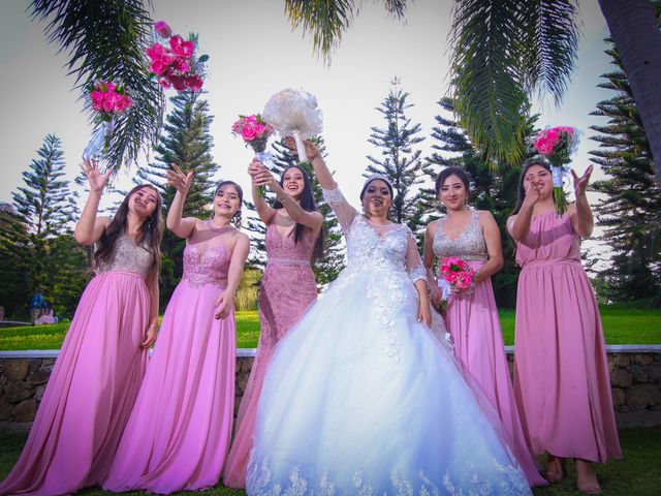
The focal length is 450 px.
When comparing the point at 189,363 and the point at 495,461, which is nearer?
the point at 495,461

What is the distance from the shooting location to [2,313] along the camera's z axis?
25.9 m

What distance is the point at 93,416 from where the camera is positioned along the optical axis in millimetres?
3100

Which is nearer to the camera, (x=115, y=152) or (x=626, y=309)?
(x=115, y=152)

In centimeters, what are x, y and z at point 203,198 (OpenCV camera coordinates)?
(-760, -295, 2706)

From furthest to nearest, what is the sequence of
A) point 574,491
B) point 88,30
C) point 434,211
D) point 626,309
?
point 434,211, point 626,309, point 88,30, point 574,491

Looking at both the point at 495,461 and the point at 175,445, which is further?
the point at 175,445

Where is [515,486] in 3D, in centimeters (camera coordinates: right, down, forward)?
(95, 122, 230)

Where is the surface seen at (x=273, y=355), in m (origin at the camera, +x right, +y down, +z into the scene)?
(-0.39, 0.73, 3.05)

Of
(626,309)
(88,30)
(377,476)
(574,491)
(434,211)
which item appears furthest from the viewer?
(434,211)

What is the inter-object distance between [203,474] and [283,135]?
98.4 inches

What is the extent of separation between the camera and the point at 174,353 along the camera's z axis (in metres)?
3.40

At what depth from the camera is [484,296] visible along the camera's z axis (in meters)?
3.47

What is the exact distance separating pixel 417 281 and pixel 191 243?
1878 millimetres

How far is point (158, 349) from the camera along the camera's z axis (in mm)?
3434

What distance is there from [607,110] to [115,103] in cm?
2590

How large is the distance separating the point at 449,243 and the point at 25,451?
3.38 metres

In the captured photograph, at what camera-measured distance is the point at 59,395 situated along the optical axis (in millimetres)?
3150

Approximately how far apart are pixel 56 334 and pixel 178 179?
666cm

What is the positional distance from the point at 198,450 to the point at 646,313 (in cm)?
1747

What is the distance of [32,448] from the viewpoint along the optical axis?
304 centimetres

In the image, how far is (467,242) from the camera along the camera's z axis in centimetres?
354

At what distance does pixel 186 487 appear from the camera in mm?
3045
